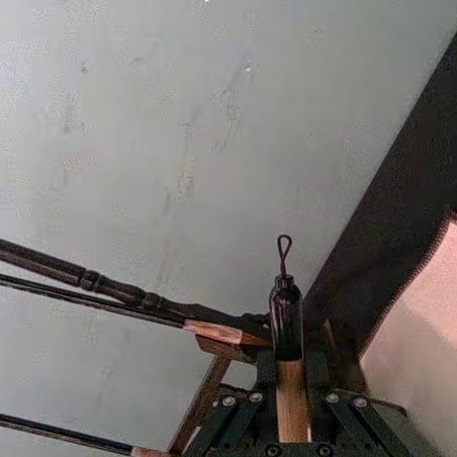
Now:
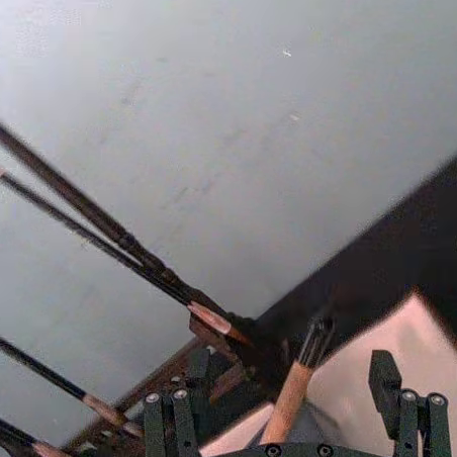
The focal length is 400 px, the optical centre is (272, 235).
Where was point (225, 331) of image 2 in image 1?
[238, 340]
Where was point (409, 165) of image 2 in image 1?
[404, 68]
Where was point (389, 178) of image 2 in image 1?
[386, 93]
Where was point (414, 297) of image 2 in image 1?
[451, 224]
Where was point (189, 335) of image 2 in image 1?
hidden
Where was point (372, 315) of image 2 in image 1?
[412, 262]
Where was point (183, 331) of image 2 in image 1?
hidden
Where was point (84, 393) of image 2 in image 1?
[129, 446]
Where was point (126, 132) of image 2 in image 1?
[85, 161]
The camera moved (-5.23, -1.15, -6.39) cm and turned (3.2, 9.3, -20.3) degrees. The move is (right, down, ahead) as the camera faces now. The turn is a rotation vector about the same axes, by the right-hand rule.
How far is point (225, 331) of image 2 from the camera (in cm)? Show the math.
Match in image 1: (238, 340)
Lens distortion: small
Corrected for the turn = (238, 340) rotated by (-3.2, -9.3, 20.3) degrees = (131, 337)
Shift in x = 131 − 225 = -94 px
Pixels from centre = 131 − 272 = -141 px
Depth = (focal length × move right − pixels from centre × move ahead) / shift = (400 × (-5.23) − (-141) × (-6.39)) / (-94) = (-2092 − 900.99) / (-94) = -2992.99 / (-94) = 31.8 cm
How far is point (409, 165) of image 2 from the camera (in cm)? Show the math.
Match in image 1: (404, 68)
Lens distortion: small
Corrected for the turn = (404, 68) rotated by (-3.2, -9.3, 20.3) degrees = (377, 142)
Shift in x = 377 − 409 = -32 px
Pixels from centre = 377 − 272 = 105 px
Depth = (focal length × move right − pixels from centre × move ahead) / shift = (400 × (-5.23) − 105 × (-6.39)) / (-32) = (-2092 − (-670.95)) / (-32) = -1421.05 / (-32) = 44.4 cm
